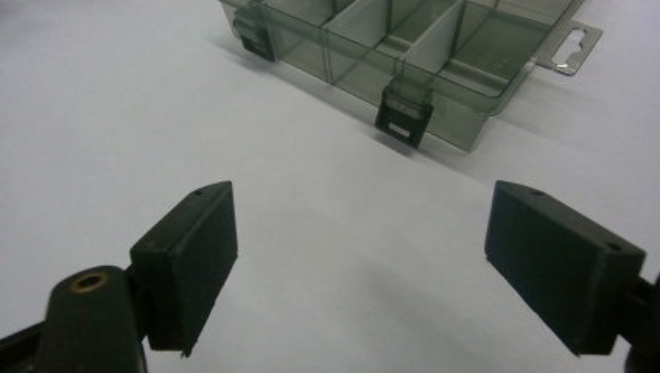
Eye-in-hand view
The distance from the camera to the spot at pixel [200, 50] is 25.2 cm.
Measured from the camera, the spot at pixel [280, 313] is 14.9 cm away.
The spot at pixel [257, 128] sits 20.6 cm from the camera.
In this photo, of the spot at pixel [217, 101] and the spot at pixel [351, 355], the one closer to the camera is the spot at pixel [351, 355].
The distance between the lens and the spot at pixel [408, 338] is 14.0 cm.
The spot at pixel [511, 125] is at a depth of 19.5 cm.
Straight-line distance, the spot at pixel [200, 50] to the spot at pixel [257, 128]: 9.7 cm.
